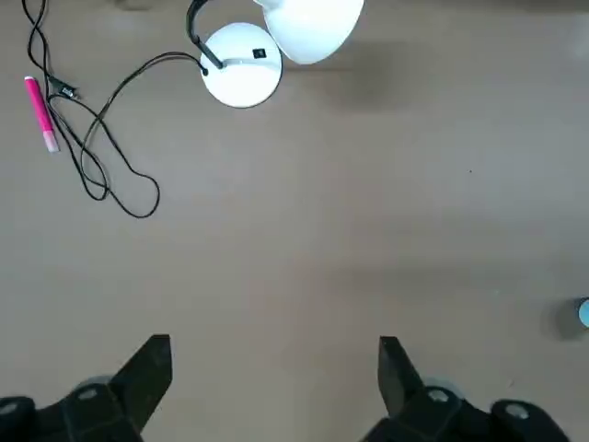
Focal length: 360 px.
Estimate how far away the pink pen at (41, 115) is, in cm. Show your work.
Real size ≈ 13.0 cm
Edges: (29, 77), (54, 152)
Size in the image = √((54 - 29)² + (152 - 77)²) = 79 px
Distance = focal length × real size / size in the image = 360 × 13.0 / 79 = 59.2 cm
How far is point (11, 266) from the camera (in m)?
0.655
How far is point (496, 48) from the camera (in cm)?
60.0
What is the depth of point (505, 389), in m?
0.656
